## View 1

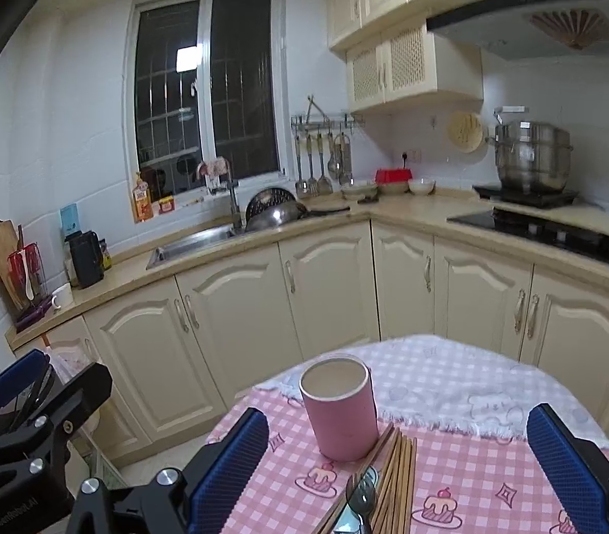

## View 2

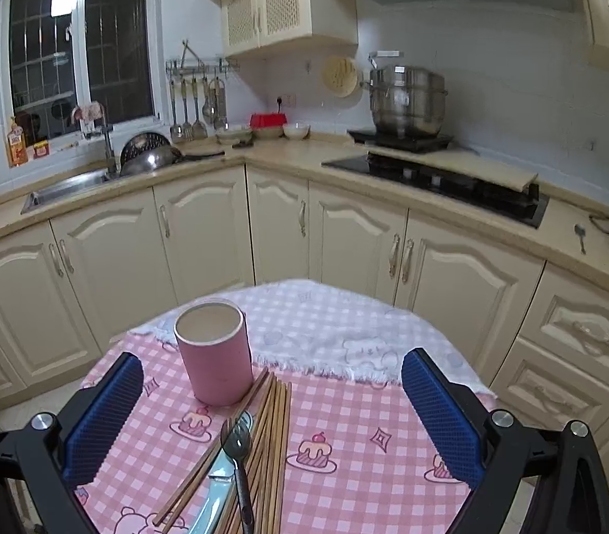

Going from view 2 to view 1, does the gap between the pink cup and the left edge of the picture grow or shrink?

grow

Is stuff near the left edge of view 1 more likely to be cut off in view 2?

yes

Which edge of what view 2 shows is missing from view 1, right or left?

right

